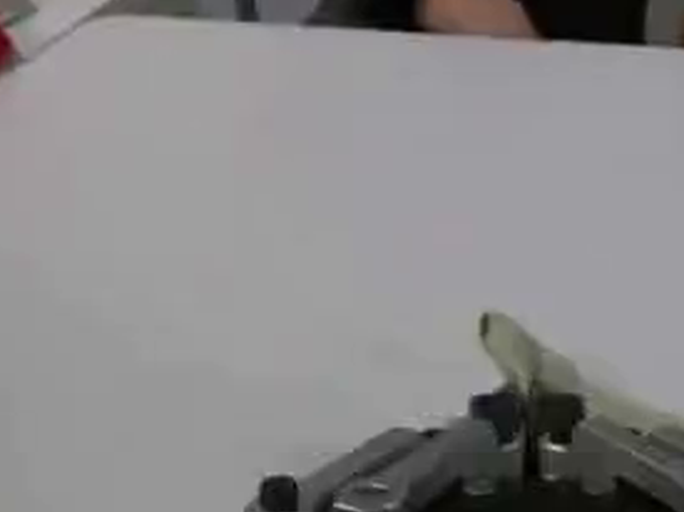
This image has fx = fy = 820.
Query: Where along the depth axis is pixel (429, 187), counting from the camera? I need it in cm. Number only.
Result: 41.0
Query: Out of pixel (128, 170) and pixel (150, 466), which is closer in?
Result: pixel (150, 466)
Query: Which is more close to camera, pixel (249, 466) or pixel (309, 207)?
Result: pixel (249, 466)
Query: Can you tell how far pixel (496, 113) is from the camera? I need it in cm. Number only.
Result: 47.5
